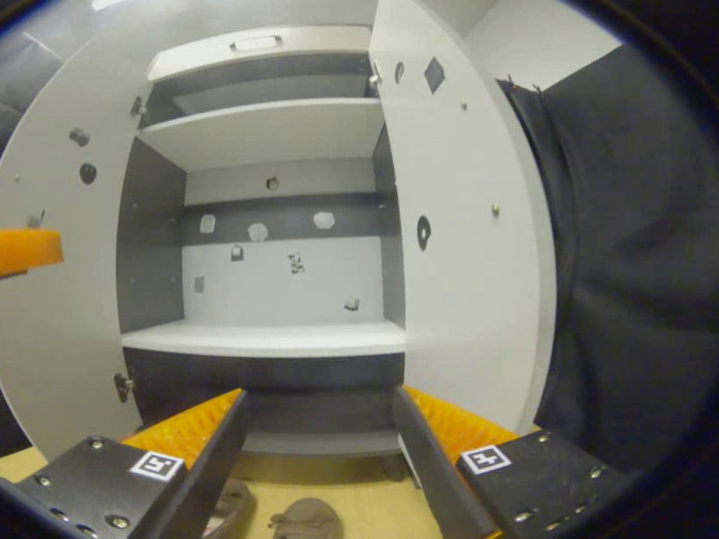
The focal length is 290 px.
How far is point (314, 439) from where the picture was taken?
15.51 inches

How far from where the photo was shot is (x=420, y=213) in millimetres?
315

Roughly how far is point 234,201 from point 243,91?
322 mm

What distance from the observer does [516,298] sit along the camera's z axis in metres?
0.160

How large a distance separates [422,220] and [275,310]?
1.502ft

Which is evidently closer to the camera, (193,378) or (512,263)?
(512,263)

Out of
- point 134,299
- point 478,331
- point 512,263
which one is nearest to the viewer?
point 512,263

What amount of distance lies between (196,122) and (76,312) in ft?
1.397

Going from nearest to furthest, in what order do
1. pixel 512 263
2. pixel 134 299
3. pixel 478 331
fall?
pixel 512 263, pixel 478 331, pixel 134 299

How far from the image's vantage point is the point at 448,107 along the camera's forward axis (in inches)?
8.08

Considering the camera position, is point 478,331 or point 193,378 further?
point 193,378

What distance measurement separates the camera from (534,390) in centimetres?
14.0

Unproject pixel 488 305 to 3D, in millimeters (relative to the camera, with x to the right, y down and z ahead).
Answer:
(96, 29, 192)

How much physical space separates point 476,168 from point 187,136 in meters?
0.542

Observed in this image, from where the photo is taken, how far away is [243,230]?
634mm

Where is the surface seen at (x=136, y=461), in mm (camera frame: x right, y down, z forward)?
(-71, 74, 49)

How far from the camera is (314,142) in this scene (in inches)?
21.98

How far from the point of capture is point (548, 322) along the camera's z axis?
14.2cm

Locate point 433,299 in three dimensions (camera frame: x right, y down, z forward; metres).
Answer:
(0.080, 0.035, 0.294)

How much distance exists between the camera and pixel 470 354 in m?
0.213

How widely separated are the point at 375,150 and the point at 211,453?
2.198ft

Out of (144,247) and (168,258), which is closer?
(144,247)

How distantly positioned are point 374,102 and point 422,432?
522mm
